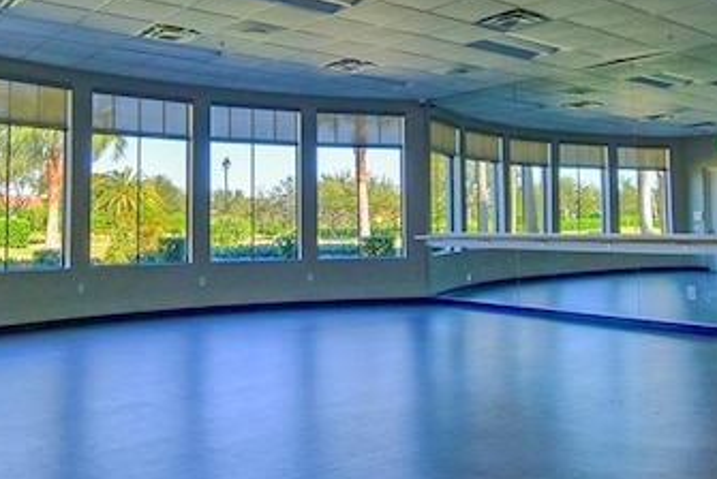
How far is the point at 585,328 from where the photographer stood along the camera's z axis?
9270 millimetres

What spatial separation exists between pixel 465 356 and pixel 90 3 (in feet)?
16.1

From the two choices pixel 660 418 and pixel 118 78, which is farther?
pixel 118 78

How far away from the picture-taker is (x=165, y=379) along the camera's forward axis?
20.0 ft

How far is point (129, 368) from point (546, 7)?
5109mm

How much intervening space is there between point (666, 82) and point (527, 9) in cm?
355

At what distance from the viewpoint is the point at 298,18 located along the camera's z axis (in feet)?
22.9

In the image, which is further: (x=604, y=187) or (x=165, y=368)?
(x=604, y=187)

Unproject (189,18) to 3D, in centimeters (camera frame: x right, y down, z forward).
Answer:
(-169, -220, 692)

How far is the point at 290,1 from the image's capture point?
6.45 meters

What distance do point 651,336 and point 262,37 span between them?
5.55 m

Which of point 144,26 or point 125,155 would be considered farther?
point 125,155

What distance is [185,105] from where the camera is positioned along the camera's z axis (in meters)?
10.4

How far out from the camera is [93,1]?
6316 mm

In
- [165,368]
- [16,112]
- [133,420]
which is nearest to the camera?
[133,420]

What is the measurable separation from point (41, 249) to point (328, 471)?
6570 mm

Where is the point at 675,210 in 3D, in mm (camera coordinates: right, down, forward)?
(3904, -379, 9160)

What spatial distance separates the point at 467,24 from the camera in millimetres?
7249

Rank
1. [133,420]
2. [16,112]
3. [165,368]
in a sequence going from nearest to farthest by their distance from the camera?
[133,420] → [165,368] → [16,112]

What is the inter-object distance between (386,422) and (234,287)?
6363 mm

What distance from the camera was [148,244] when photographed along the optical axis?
1008 cm

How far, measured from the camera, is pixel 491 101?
437 inches

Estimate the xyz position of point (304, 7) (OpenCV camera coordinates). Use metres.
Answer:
(-0.51, -2.20, 6.65)
